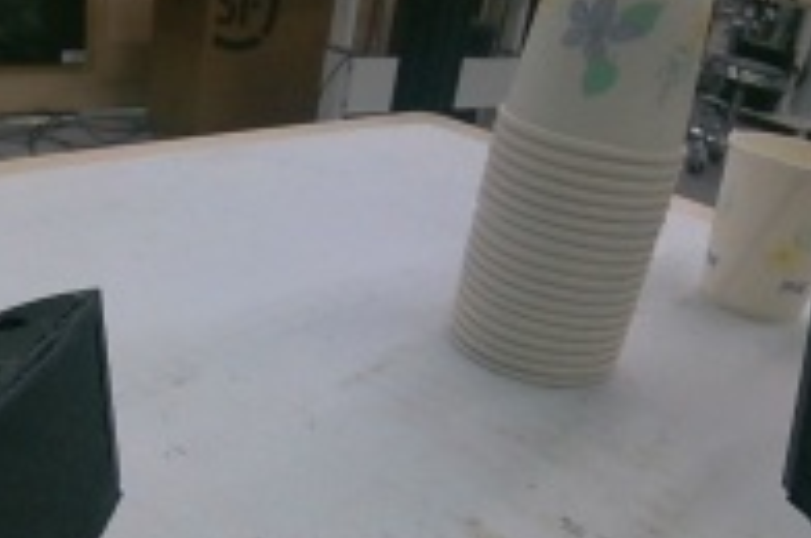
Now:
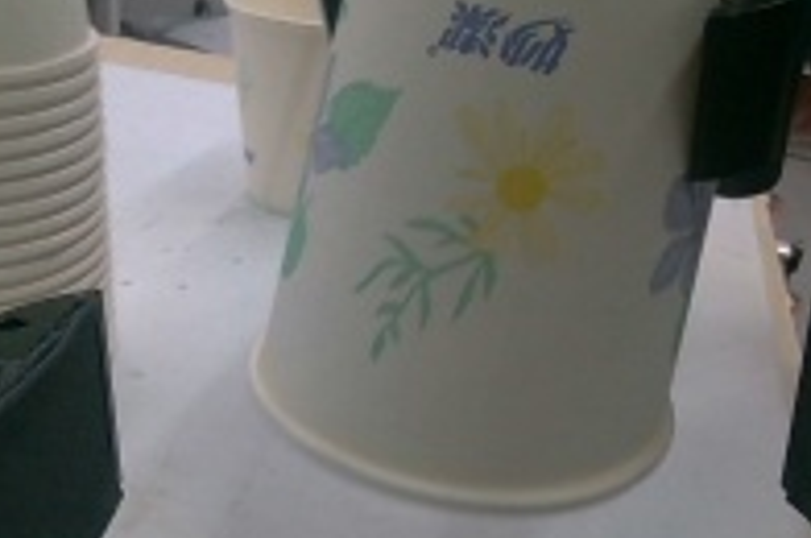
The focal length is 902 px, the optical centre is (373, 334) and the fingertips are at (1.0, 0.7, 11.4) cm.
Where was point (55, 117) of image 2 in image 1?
[654, 190]
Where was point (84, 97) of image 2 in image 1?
[670, 182]
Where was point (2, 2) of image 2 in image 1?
[656, 112]
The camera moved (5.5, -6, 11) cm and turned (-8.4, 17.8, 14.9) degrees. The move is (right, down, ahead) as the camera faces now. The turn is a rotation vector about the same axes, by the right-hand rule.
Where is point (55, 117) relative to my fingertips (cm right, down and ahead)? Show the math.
Same point in image 1: (654, 190)
Lens distortion: small
With the camera's turn undone = (654, 190) rotated by (8.4, -17.8, -14.9) degrees = (310, 27)
Disparity in x = 310 − 55 = 255 px
Pixels from centre = 310 − 373 = -63 px
Depth = (focal length × move right − pixels from centre × move ahead) / disparity = (902 × 5.5 − (-63) × 11) / 255 = (4961 − (-693)) / 255 = 5654 / 255 = 22.2 cm
Right of the camera = (x − centre x) × depth / focal length = (55 − 373) × 22.2 / 902 = -7.8 cm
Down from the camera = (y − centre y) × depth / focal length = (117 − 334) × 22.2 / 902 = -5.3 cm
Offset = (right, down, depth) − fingertips = (-7.8, -5.3, 22.2) − (1.0, 0.7, 11.4) = (-8.8, -6.0, 10.8) cm
Is that point where the fingertips would close? no
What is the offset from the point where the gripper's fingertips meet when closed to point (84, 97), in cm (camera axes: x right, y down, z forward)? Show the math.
Same point in image 1: (670, 182)
Lens distortion: small
With the camera's turn undone = (670, 182) rotated by (8.4, -17.8, -14.9) degrees = (323, 16)
Disparity in x = 323 − 84 = 239 px
Pixels from centre = 323 − 373 = -50 px
Depth = (focal length × move right − pixels from centre × move ahead) / disparity = (902 × 5.5 − (-50) × 11) / 239 = (4961 − (-550)) / 239 = 5511 / 239 = 23.1 cm
Right of the camera = (x − centre x) × depth / focal length = (84 − 373) × 23.1 / 902 = -7.4 cm
Down from the camera = (y − centre y) × depth / focal length = (97 − 334) × 23.1 / 902 = -6.1 cm
Offset = (right, down, depth) − fingertips = (-7.4, -6.1, 23.1) − (1.0, 0.7, 11.4) = (-8.4, -6.8, 11.7) cm
Is that point where the fingertips would close? no
